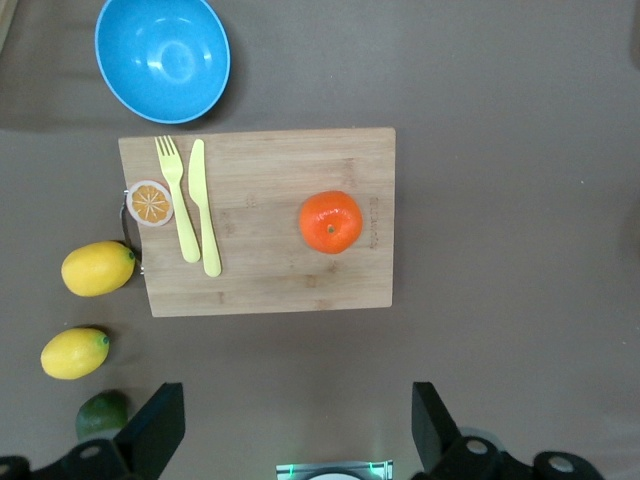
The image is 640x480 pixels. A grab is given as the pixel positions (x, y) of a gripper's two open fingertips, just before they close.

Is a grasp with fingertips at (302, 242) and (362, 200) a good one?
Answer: Yes

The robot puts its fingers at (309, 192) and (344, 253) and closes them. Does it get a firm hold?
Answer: Yes

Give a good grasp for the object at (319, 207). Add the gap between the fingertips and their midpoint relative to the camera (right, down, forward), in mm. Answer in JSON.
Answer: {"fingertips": [[294, 230], [367, 211]], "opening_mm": 90, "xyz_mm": [9, -28, 463]}

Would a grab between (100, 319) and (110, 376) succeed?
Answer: No

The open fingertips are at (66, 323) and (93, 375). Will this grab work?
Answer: Yes

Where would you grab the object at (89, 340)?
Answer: [[51, 329], [105, 369]]

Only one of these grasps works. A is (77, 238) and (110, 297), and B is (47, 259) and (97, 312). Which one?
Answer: A

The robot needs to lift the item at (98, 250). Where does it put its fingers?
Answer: [[77, 238], [127, 292]]

